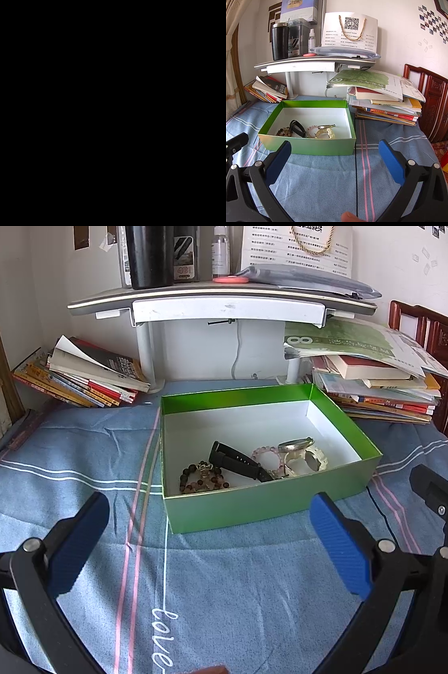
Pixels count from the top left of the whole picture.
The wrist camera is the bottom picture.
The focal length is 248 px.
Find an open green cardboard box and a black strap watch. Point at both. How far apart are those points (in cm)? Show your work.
Open green cardboard box: at (269, 506), depth ≈ 26.2 cm
Black strap watch: at (236, 460), depth ≈ 34.6 cm
Gap in the image plane ≈ 5.0 cm
Depth gap = 34.6 − 26.2 = 8.4 cm
Distance = √(gap in the image plane² + depth gap²) = √(5.0² + 8.4²) = 9.8 cm
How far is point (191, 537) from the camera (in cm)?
26.5
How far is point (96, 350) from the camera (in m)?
0.524
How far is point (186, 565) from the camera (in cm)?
23.6
